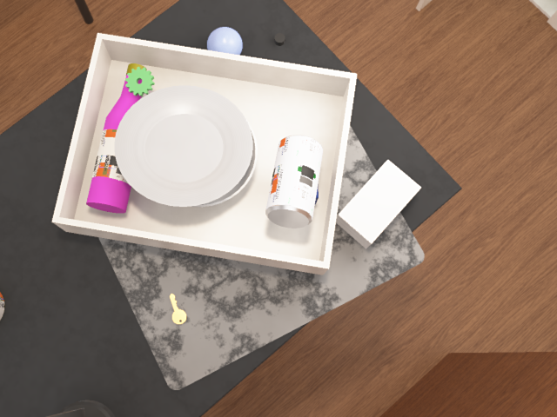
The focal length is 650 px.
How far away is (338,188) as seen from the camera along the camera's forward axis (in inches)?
37.27

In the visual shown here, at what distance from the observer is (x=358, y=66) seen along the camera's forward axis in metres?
2.012

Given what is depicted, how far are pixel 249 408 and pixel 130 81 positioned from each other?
1.092 m

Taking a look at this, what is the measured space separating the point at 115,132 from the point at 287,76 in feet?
0.913

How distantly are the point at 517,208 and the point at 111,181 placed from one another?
1.366 metres

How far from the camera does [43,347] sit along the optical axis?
3.114 feet

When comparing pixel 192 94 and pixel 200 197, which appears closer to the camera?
pixel 200 197

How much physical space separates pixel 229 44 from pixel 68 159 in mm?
305

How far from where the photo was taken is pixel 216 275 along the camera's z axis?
98.5cm

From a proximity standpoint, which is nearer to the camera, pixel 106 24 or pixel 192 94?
pixel 192 94

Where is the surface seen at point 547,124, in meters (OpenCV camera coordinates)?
(0.809, -0.253, 1.998)

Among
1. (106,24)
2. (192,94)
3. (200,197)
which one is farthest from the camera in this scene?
(106,24)

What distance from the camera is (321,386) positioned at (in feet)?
5.891

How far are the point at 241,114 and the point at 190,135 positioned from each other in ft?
0.277

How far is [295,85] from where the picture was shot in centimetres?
104.1

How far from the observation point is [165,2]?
2.030 metres

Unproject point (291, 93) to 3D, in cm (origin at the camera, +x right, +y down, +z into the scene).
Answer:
(2.0, -18.6, 105.3)

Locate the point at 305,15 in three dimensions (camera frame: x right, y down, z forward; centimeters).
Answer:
(8.5, -60.6, 204.2)

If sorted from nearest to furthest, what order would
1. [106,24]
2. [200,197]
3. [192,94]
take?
[200,197] < [192,94] < [106,24]

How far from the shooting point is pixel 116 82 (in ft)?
3.422

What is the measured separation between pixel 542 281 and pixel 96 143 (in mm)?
1393

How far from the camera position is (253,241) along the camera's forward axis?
99.6cm
